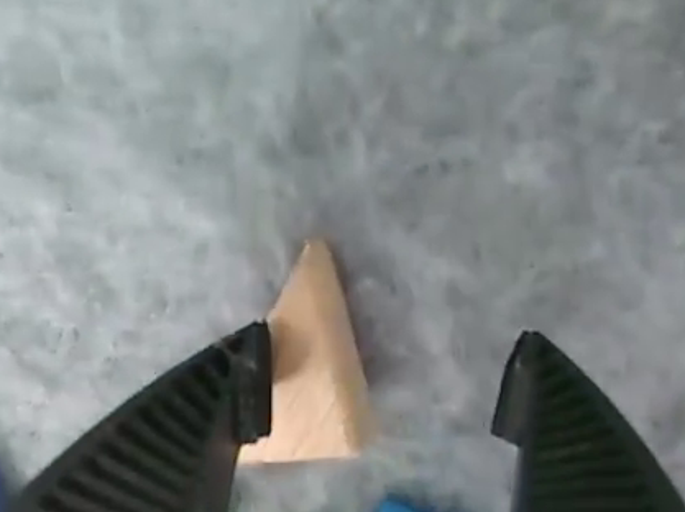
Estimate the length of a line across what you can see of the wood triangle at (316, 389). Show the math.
Real span ≈ 3.1 cm
Edges: (303, 459), (338, 276)
Span in pixels = √((338 - 303)² + (459 - 276)²) = 186 px
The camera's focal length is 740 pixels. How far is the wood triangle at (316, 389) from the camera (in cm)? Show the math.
Depth = focal length × real span / span in pixels = 740 × 3.1 / 186 = 12.3 cm
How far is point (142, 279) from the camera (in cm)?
12.4
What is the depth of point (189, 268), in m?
0.12
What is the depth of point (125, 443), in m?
0.10
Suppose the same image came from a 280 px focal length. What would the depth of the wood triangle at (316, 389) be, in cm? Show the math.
Depth = focal length × real span / span in pixels = 280 × 3.1 / 186 = 4.7 cm
